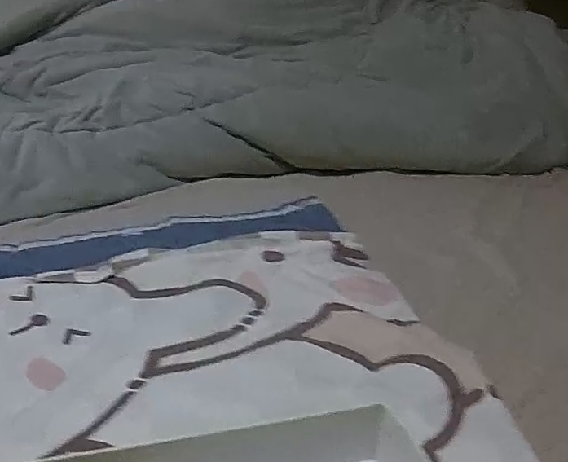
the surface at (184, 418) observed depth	42.5 cm
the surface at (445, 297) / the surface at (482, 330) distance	6.0 cm
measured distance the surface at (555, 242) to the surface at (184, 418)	58.2 cm
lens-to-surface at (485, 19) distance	111.5 cm
